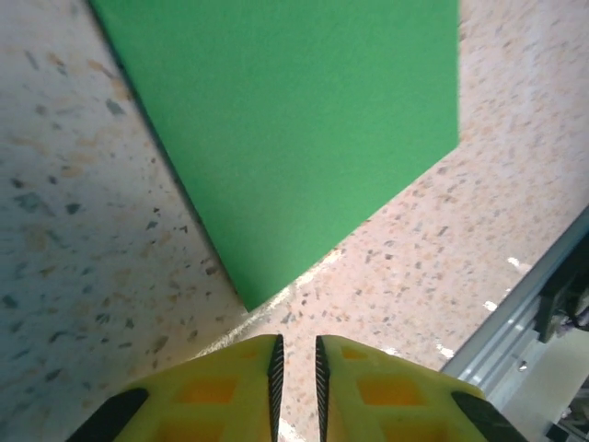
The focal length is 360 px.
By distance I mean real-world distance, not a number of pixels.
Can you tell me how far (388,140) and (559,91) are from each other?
0.126m

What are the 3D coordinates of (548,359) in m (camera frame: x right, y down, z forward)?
(0.278, 0.152, 0.388)

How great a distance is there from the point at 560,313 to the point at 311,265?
0.316 m

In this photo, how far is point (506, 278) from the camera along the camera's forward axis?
219 millimetres

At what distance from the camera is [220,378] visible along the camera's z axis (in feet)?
0.227

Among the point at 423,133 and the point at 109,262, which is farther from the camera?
the point at 423,133

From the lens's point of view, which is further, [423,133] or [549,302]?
[549,302]

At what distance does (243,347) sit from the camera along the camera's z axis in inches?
3.14

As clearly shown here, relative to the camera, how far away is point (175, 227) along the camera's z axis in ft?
0.248

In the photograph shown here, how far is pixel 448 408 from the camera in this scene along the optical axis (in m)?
0.057

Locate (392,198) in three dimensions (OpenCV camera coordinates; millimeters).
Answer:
(33, -7, 119)

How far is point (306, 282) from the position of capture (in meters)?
0.107

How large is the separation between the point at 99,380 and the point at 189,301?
0.024m

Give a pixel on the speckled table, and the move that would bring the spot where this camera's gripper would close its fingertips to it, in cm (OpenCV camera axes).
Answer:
[75, 231], offset (-4.1, -3.2, -2.9)

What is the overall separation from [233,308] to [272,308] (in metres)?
0.013

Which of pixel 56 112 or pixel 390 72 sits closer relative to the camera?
pixel 56 112

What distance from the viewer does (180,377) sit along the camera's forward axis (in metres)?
0.068

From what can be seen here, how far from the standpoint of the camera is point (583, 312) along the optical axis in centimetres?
31.5
